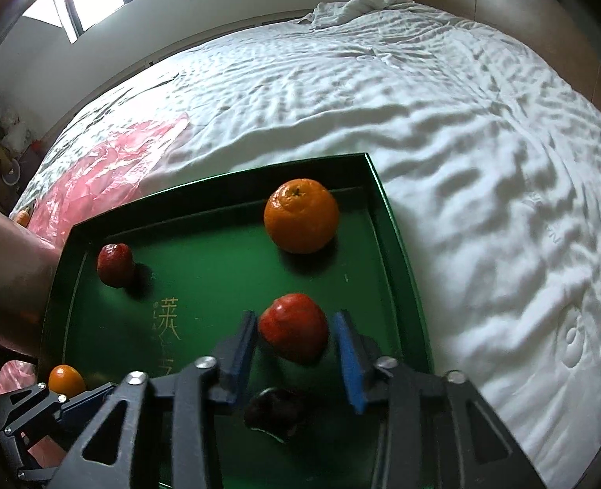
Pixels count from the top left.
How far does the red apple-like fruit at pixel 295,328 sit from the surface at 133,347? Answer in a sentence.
The estimated distance from the red apple-like fruit at pixel 295,328 to the surface at 133,347 is 128 mm.
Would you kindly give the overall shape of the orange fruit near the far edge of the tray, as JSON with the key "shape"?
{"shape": "round"}
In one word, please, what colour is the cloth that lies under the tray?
White
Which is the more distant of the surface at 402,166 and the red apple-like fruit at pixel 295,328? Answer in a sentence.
Of the surface at 402,166 and the red apple-like fruit at pixel 295,328, the more remote from the camera is the surface at 402,166.
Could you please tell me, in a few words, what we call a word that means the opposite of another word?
It's called an antonym.
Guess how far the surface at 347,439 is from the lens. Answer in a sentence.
The surface at 347,439 sits 93 mm from the camera.
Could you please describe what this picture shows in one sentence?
A gripper with dark jaws reaches over a green tray holding several round fruit-like items, set on a wrinkled white cloth.
